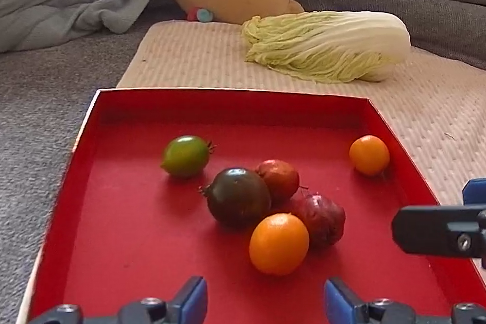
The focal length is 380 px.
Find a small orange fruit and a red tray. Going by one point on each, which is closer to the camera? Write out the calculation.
Small orange fruit: pixel (278, 248), depth ≈ 20.6 cm
Red tray: pixel (129, 232), depth ≈ 22.9 cm
Depths: 20.6 < 22.9
Closer: small orange fruit
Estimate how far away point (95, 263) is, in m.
0.208
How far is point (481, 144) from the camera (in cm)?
36.4
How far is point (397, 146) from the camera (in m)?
0.289
